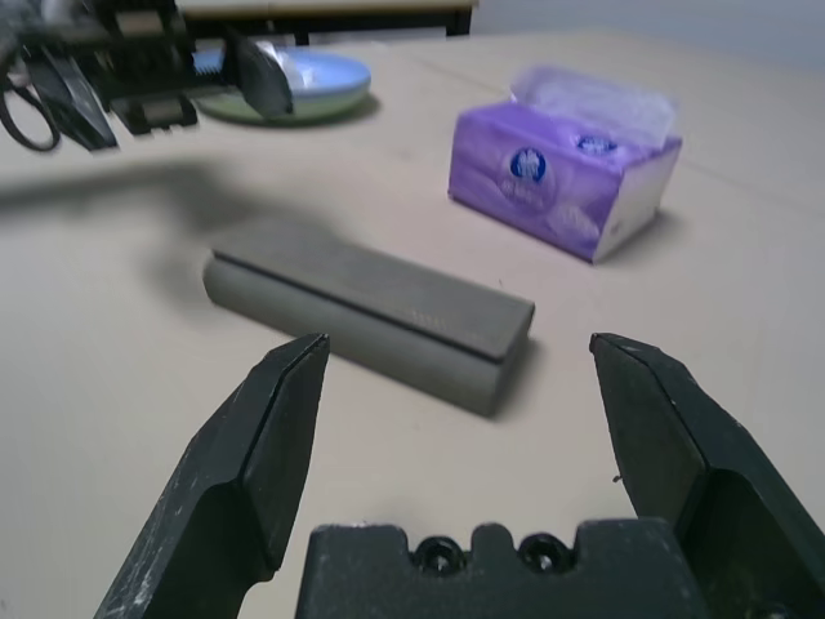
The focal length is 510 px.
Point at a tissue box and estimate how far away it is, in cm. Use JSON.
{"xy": [580, 190], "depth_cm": 29.8}
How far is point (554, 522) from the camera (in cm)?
17.8
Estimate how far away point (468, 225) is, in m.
0.35
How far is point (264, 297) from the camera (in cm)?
24.3
